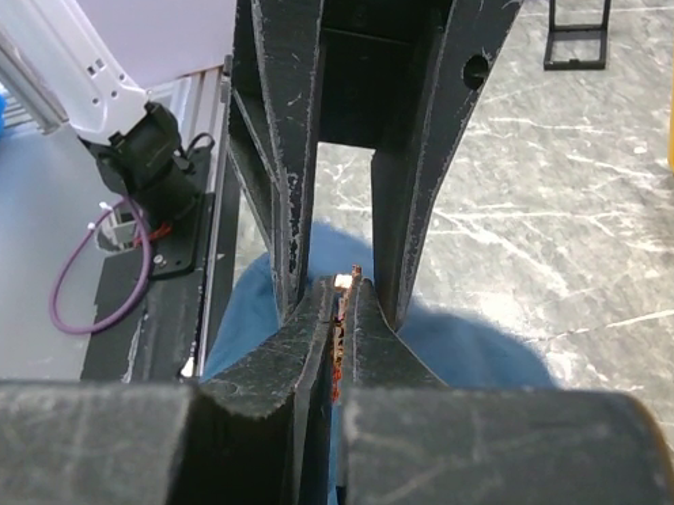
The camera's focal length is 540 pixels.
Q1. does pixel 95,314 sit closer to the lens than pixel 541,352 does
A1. no

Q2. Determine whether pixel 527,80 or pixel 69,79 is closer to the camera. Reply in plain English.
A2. In the comparison between pixel 527,80 and pixel 69,79, the closer to the camera is pixel 69,79.

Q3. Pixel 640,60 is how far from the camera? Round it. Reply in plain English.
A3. The depth at pixel 640,60 is 23 inches.

